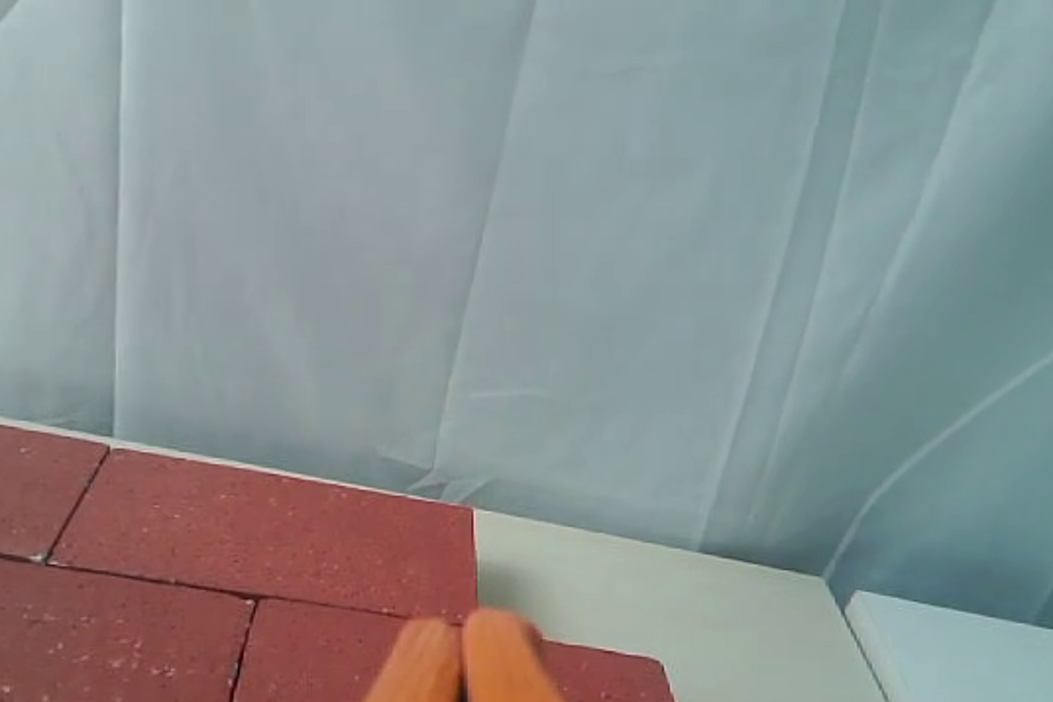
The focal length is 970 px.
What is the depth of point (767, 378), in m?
0.685
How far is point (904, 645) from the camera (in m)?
0.691
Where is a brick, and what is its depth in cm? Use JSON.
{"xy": [166, 520], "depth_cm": 56.8}
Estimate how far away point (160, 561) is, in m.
0.538
